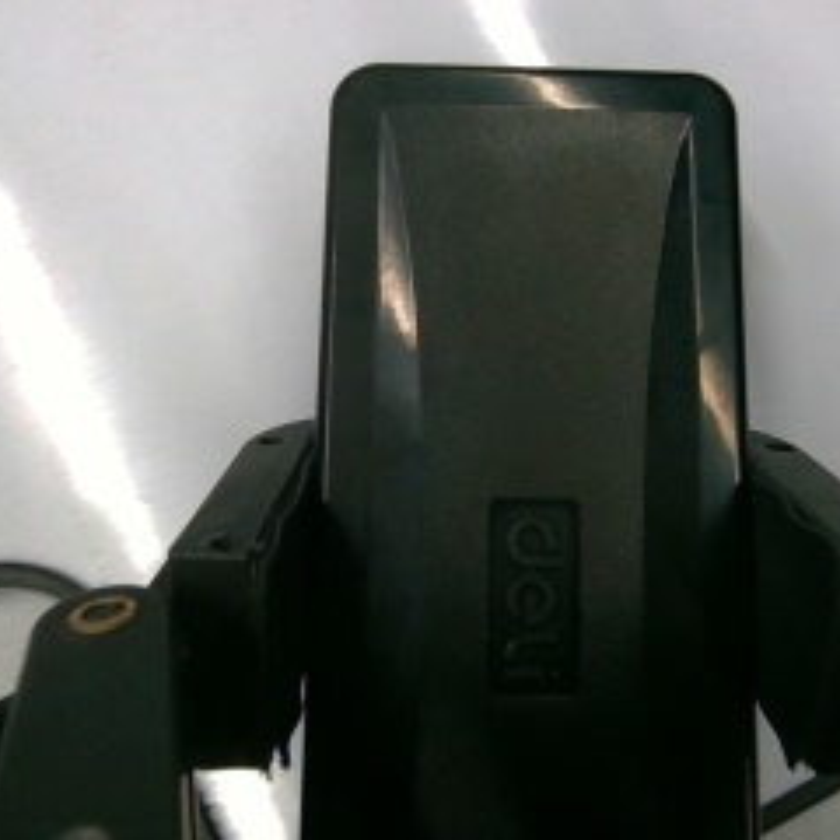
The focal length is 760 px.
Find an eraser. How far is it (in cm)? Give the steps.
Position in the image: (530, 435)
Edge pixels: (320, 451), (747, 451)
Apparent size = 747 − 320 = 427 px
True size ≈ 4.2 cm
Depth = focal length × true size / apparent size = 760 × 4.2 / 427 = 7.5 cm
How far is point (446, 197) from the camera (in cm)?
8.0
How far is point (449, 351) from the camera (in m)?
0.08
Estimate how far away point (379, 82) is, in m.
0.08
